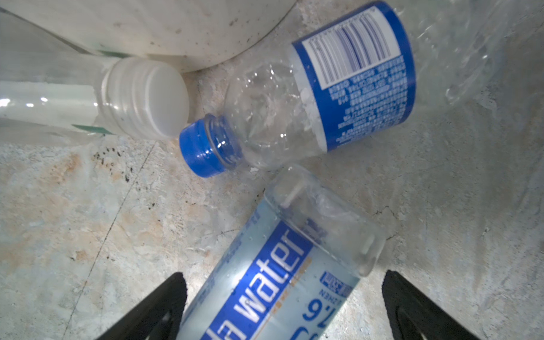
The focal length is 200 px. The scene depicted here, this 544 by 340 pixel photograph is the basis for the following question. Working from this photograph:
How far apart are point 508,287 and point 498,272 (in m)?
0.01

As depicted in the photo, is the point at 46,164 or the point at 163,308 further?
the point at 46,164

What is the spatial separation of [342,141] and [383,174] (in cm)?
5.6

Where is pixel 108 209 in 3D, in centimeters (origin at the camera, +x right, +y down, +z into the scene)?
(-11.6, 2.7, 15.1)

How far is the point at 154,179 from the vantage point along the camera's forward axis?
14.7 centimetres

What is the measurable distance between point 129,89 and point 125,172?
72 mm

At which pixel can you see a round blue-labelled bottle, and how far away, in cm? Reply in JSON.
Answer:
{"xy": [330, 92], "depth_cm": 7.9}

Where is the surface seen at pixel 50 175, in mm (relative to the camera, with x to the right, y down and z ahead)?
(-160, 4, 156)

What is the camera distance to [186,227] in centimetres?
14.4

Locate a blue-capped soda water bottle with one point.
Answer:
[283, 271]

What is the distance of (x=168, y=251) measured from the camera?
145mm

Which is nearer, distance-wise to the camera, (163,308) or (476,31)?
(163,308)

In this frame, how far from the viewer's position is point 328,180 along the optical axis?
0.13 m

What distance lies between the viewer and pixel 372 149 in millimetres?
130

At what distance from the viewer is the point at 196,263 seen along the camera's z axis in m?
0.14

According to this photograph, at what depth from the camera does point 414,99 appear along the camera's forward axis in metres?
0.08

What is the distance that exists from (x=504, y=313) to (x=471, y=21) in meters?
0.18

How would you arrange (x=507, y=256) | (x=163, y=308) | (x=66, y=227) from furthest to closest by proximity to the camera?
(x=66, y=227), (x=507, y=256), (x=163, y=308)

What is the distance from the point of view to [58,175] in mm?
156
